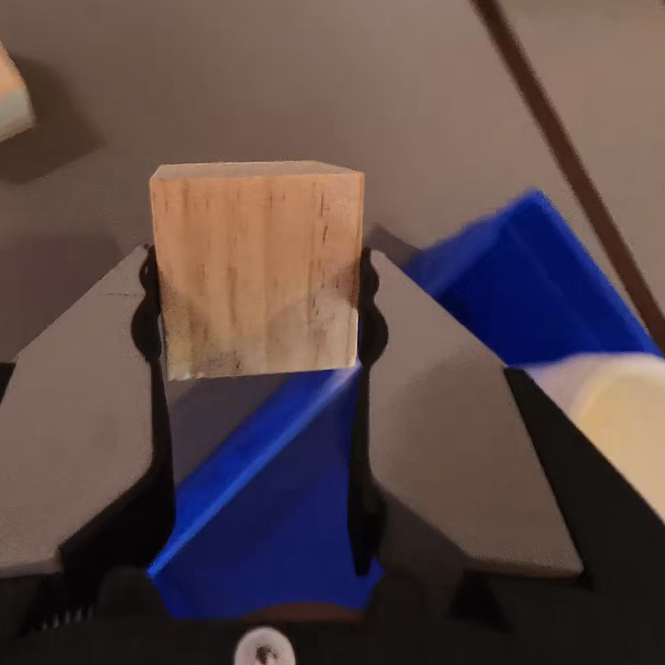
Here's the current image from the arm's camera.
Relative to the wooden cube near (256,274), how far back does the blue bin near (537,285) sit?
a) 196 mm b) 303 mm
a
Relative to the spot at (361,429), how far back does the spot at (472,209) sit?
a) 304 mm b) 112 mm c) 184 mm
a
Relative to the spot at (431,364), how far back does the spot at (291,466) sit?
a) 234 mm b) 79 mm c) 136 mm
a
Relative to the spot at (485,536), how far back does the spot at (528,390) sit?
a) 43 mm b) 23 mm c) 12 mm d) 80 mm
b
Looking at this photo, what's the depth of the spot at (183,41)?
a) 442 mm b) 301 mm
b
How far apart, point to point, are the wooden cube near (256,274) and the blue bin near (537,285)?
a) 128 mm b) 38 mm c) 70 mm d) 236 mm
d
